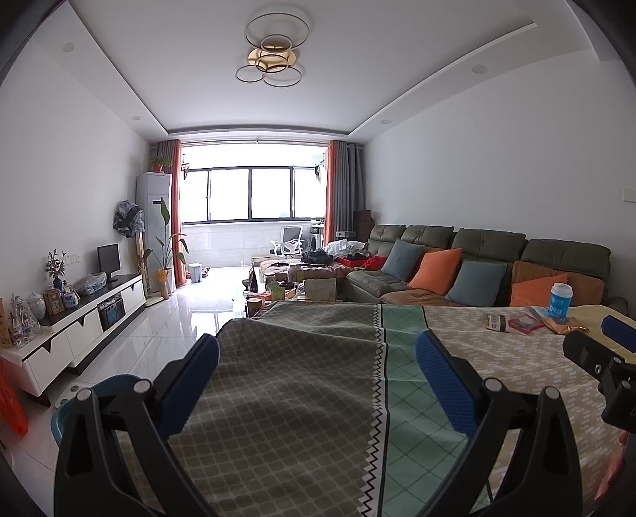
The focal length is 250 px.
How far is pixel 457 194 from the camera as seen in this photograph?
205.4 cm

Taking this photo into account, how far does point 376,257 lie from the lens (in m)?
2.687

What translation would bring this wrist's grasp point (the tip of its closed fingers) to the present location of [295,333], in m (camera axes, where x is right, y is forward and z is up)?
(-0.033, 0.192, -0.058)

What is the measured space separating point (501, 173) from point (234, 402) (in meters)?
2.230

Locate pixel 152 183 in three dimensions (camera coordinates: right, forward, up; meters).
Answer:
(-2.257, 2.624, 1.098)

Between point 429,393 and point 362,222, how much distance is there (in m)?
3.525

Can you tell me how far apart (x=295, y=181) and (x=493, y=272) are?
4.451 m

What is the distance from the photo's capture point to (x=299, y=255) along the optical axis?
147.78 inches

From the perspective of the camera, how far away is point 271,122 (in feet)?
9.903

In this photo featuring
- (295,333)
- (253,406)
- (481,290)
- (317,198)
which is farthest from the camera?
(317,198)

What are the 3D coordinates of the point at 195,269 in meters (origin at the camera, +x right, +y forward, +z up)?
(-1.995, 3.585, -0.083)

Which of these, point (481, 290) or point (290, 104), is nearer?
point (481, 290)

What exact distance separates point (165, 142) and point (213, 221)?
1.957 metres

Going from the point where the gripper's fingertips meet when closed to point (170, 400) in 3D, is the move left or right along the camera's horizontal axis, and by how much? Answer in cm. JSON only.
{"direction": "left", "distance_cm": 4.9}

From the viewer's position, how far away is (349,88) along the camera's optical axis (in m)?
2.133

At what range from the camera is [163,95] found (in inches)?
69.01

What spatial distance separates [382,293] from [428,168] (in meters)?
1.614

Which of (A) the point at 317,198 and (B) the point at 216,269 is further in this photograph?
(A) the point at 317,198

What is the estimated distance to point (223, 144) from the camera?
11.060 ft

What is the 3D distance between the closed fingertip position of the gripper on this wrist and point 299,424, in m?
0.116

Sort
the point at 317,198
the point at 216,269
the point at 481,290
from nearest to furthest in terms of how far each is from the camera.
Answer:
the point at 481,290 < the point at 216,269 < the point at 317,198

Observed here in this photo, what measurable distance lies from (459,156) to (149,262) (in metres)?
3.786

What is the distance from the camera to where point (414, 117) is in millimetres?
2524

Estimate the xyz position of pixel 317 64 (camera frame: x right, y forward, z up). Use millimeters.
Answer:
(-19, 1681, 1827)

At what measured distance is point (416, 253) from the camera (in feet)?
7.076

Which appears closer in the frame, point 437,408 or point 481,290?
point 437,408

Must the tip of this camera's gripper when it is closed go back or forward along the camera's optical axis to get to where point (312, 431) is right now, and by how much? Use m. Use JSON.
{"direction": "forward", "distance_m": 0.043}
